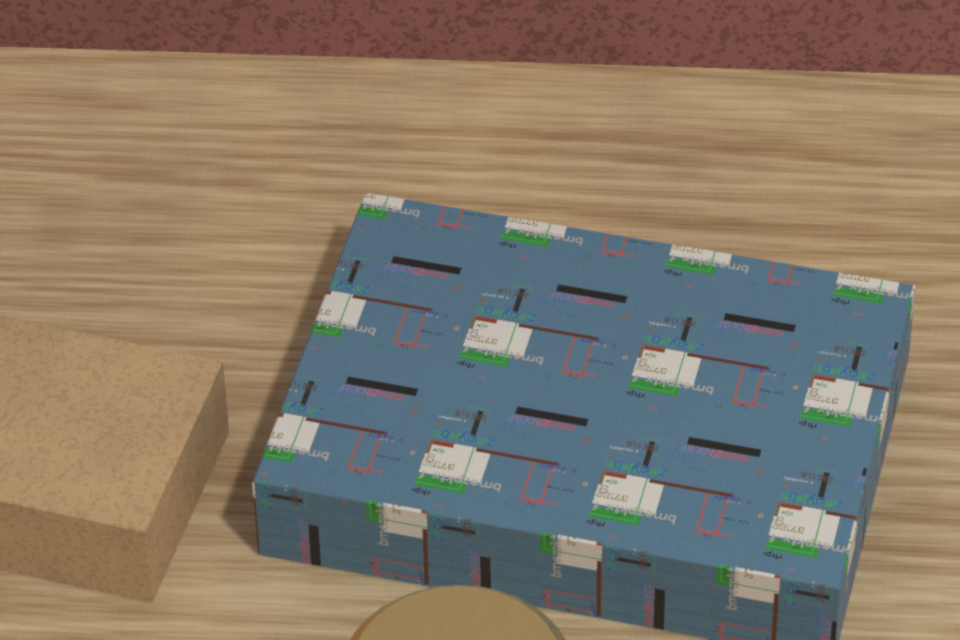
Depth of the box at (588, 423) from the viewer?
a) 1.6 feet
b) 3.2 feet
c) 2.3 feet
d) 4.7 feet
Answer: d
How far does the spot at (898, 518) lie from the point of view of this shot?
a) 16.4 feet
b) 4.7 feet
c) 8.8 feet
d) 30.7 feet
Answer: b
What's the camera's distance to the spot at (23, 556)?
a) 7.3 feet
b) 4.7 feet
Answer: b
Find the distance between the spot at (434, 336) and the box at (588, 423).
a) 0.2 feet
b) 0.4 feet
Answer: a
